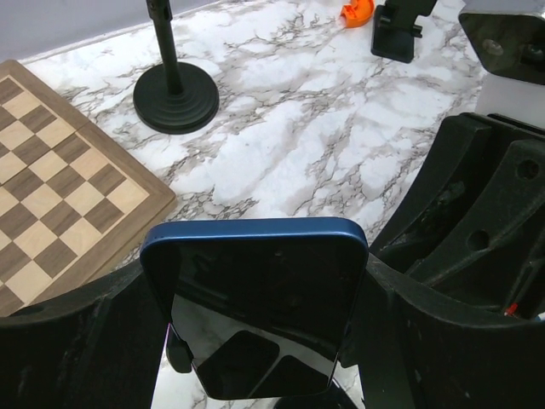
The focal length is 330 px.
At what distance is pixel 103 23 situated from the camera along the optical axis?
0.472 m

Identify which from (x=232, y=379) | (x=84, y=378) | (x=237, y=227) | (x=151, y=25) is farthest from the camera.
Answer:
(x=151, y=25)

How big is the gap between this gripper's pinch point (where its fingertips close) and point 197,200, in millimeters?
269

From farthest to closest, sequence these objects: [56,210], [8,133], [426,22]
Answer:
[426,22] > [8,133] > [56,210]

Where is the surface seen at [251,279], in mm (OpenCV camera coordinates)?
(-7, 23, 107)

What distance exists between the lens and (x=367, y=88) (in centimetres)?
50.6

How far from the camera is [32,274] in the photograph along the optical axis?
325 millimetres

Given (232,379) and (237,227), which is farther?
(232,379)

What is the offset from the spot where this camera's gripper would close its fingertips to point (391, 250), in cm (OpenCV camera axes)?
(6.5, 0.2, 1.8)

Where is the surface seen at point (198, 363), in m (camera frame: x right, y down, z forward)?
(-0.032, 0.066, 0.141)

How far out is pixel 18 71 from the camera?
411 mm

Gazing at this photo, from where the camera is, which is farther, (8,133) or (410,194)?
(8,133)

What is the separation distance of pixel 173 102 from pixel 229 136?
0.275ft

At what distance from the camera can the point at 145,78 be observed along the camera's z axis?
0.440 meters

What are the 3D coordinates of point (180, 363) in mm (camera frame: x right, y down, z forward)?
(-40, 66, 142)

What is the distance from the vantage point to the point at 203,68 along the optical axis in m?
0.480

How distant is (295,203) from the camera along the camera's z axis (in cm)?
41.8

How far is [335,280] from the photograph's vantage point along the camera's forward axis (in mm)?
109

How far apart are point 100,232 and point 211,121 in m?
0.199

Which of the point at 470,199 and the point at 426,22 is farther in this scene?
the point at 426,22

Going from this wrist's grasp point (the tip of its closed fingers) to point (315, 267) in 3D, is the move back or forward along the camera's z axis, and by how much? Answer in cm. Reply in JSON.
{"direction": "back", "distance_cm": 4.5}

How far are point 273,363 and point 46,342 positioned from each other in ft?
0.327

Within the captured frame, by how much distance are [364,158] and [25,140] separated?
1.360 ft

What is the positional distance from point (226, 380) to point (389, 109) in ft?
1.497

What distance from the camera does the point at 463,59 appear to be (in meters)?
0.560

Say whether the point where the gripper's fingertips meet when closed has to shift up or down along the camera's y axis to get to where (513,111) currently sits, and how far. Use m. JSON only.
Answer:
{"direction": "up", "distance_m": 0.064}

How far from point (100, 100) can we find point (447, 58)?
546 millimetres
